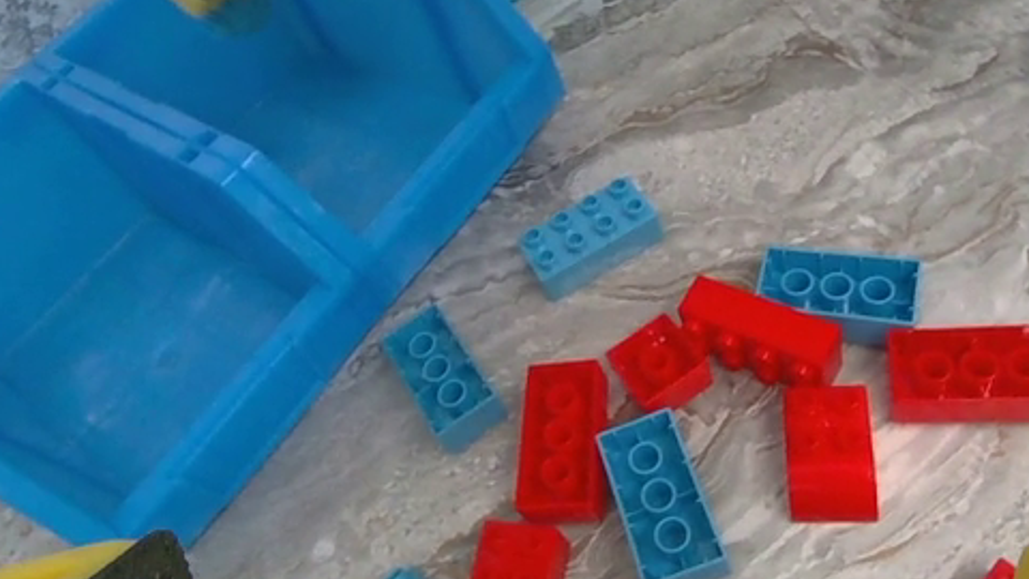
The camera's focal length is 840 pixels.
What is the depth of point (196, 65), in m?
0.517
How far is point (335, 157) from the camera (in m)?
0.510
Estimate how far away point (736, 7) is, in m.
0.494
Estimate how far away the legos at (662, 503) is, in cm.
32.4
